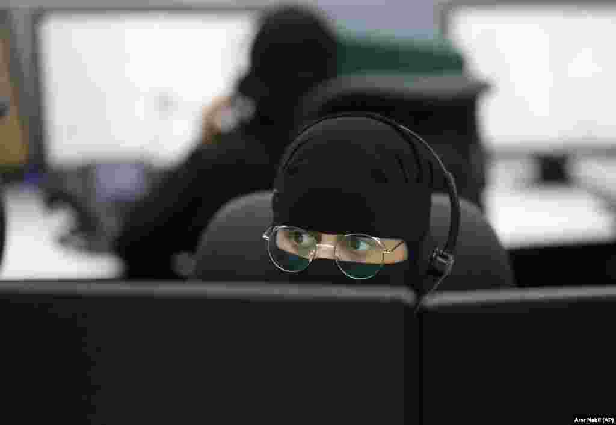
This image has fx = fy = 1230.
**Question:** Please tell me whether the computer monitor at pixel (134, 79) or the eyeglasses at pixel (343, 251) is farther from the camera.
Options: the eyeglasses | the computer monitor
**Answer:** the computer monitor

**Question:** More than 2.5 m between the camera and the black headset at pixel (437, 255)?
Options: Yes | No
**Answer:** No

